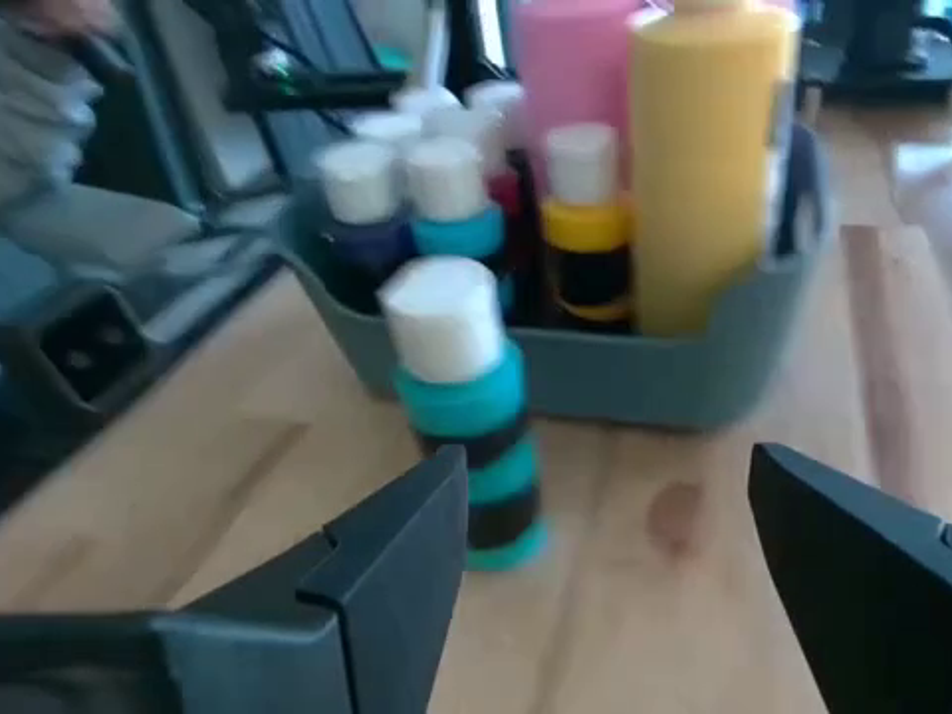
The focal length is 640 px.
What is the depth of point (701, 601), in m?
0.192
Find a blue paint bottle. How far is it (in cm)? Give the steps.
Pixel: (461, 365)
Edge pixels: (412, 422), (527, 403)
Span in the image = √((527 − 412)² + (422 − 403)²) = 117 px
Physical span ≈ 3.1 cm
Depth = focal length × physical span / span in the image = 640 × 3.1 / 117 = 17.0 cm
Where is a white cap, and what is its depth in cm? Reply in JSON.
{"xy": [439, 298], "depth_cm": 15.4}
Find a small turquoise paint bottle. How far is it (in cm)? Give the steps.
Pixel: (457, 227)
Edge pixels: (414, 234), (502, 219)
Span in the image = √((502 − 414)² + (234 − 219)²) = 89 px
Physical span ≈ 3.2 cm
Depth = focal length × physical span / span in the image = 640 × 3.2 / 89 = 23.0 cm
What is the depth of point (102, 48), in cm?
59.7
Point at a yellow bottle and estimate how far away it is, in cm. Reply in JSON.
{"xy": [713, 52], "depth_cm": 17.6}
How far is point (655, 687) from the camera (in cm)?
17.3
